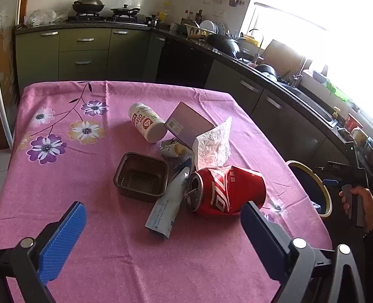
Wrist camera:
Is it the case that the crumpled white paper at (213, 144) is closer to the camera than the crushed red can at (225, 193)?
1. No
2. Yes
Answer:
1
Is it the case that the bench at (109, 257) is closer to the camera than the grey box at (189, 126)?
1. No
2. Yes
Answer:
2
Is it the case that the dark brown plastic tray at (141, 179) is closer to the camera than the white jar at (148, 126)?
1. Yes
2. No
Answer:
1
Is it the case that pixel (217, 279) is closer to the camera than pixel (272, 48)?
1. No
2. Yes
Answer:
2
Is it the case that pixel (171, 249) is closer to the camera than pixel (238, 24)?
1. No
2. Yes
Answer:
2
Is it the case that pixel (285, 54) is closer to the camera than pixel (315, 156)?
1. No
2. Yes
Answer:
1
